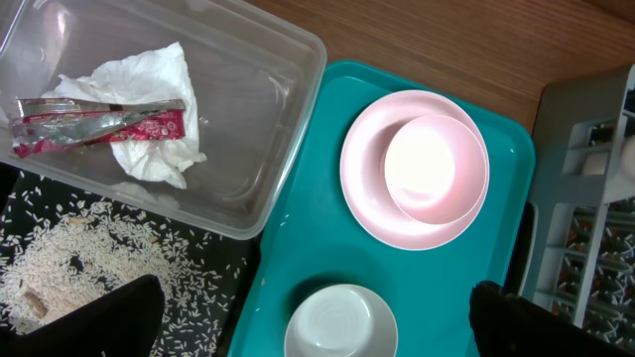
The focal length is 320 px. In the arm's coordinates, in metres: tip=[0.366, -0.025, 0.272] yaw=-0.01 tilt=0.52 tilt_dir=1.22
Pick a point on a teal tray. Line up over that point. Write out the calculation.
Teal tray: at (320, 251)
Spot straight below the gripper: (272, 216)
Offset right in the picture ≈ 0.056 m
Offset up in the picture ≈ -0.041 m
Picture right, in the arm's axes = (cos(yaw), sin(yaw)) = (cos(-0.01), sin(-0.01)) = (1.000, -0.010)
Picture up, in the arm's axes = (-sin(yaw), cos(yaw)) = (0.010, 1.000)
Move = offset right * picture right + offset up * picture up = 0.056 * (1.000, -0.010) + (-0.041) * (0.010, 1.000) = (0.056, -0.042) m
Target = tip + move = (0.366, -0.025) + (0.056, -0.042) = (0.422, -0.067) m
Length of the move = sqrt(0.056^2 + (-0.042)^2) = 0.070 m
Lined up before the move (within 0.02 m)? 0.070 >= 0.02, so no
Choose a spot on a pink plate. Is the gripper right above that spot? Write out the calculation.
Pink plate: at (400, 231)
Spot straight below the gripper: (272, 216)
Offset right in the picture ≈ 0.149 m
Offset up in the picture ≈ -0.018 m
Picture right, in the arm's axes = (cos(yaw), sin(yaw)) = (cos(-0.01), sin(-0.01)) = (1.000, -0.010)
Picture up, in the arm's axes = (-sin(yaw), cos(yaw)) = (0.010, 1.000)
Move = offset right * picture right + offset up * picture up = 0.149 * (1.000, -0.010) + (-0.018) * (0.010, 1.000) = (0.149, -0.019) m
Target = tip + move = (0.366, -0.025) + (0.149, -0.019) = (0.515, -0.044) m
Length of the move = sqrt(0.149^2 + (-0.019)^2) = 0.150 m
Lined up (within 0.02 m)? 0.150 >= 0.02, so no
